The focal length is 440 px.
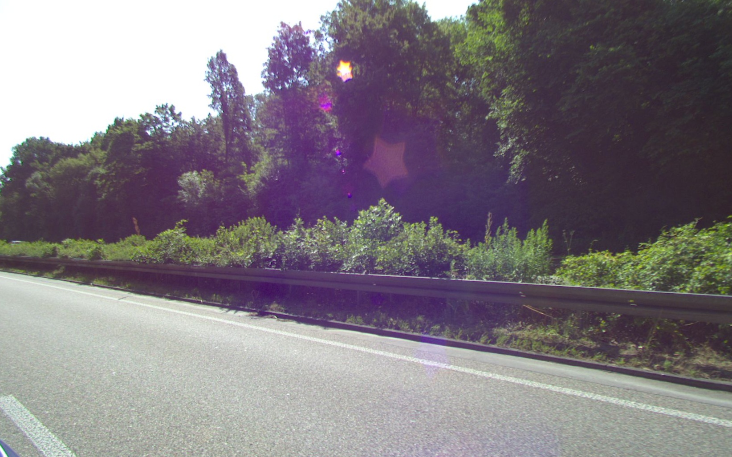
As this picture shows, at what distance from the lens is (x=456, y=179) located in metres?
27.1

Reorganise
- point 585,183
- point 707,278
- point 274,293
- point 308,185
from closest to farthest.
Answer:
point 707,278 < point 274,293 < point 585,183 < point 308,185

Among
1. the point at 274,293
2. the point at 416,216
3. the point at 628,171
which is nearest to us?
the point at 274,293

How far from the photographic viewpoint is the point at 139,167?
52606mm

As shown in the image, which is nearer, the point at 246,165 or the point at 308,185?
the point at 308,185

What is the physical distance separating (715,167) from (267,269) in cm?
1866

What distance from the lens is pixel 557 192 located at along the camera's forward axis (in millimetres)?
22739

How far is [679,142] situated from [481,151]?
57.9ft

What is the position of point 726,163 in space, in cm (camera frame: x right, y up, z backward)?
(1458, 257, -1834)

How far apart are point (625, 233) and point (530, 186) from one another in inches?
253

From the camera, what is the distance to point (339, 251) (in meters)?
9.06

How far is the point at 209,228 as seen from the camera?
4385cm

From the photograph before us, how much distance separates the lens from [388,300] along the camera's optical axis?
8.63 metres

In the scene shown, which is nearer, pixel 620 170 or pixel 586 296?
pixel 586 296

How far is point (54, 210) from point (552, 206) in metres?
70.8

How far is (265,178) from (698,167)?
29.0m

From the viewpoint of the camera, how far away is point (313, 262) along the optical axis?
30.4 feet

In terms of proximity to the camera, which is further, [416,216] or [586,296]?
[416,216]

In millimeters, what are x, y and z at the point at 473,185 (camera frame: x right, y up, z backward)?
(6481, 2485, -26943)

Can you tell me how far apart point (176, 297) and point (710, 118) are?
21.1m

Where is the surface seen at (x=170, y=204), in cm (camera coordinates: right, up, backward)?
(-2250, 263, -5074)

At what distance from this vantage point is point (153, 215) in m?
51.0

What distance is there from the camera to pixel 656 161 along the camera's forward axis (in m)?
17.4
